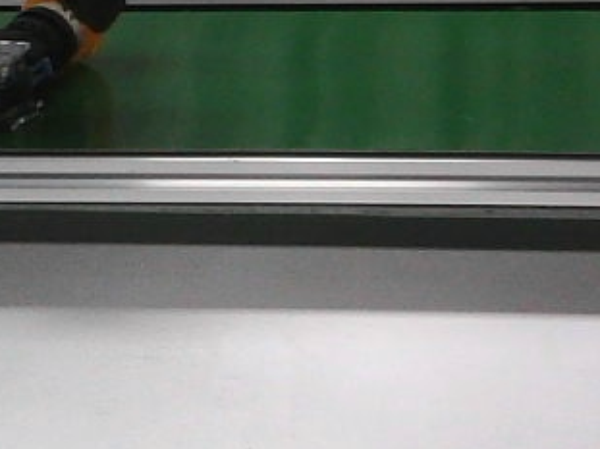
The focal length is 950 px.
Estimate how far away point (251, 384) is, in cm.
34.1
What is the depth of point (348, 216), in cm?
44.0
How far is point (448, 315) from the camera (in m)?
0.374
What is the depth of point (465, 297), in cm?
38.5
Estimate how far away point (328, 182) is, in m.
0.366
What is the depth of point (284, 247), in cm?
41.9
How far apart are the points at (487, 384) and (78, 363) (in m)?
0.151
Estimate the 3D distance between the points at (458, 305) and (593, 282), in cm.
5.8
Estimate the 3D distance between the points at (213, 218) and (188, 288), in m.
0.053
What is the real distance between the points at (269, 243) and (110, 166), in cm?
8.6
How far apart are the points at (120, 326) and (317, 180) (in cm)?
9.6
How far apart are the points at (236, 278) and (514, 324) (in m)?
0.118
